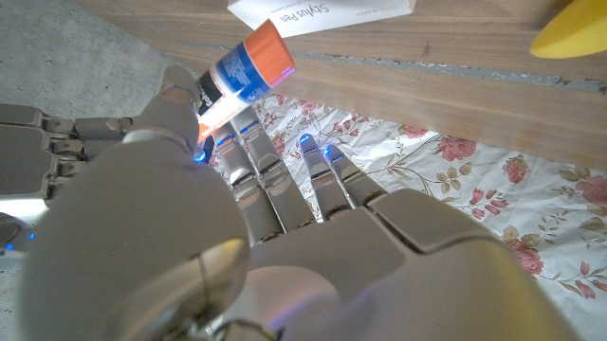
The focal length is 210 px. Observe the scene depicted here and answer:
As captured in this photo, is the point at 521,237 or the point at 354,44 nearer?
the point at 354,44

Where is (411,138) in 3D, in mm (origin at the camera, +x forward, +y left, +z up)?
(479, -253, 76)

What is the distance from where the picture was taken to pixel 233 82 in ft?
0.386

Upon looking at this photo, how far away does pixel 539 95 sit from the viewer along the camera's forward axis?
0.216 meters

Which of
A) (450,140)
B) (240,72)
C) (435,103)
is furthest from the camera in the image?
(450,140)

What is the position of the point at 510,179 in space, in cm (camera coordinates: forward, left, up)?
(38.7, -38.6, -0.7)

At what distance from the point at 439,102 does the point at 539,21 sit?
178 millimetres

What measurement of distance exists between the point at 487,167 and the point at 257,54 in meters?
0.484

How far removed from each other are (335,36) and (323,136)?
34.5 centimetres

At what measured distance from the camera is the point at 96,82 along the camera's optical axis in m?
0.562

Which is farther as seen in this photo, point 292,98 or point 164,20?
point 292,98

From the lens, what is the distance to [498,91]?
0.234 meters

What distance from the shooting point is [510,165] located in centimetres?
39.1

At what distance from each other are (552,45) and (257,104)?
677 millimetres

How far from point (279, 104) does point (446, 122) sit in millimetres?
451

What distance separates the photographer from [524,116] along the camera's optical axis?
26.2cm

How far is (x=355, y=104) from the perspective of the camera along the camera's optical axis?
0.475 metres

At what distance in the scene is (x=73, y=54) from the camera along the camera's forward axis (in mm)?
516

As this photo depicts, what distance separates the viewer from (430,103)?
0.326m

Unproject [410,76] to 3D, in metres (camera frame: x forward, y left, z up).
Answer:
(0.272, -0.143, 0.117)

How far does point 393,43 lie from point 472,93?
0.404 feet

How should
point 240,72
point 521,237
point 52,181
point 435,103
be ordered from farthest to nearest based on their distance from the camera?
point 521,237
point 435,103
point 52,181
point 240,72
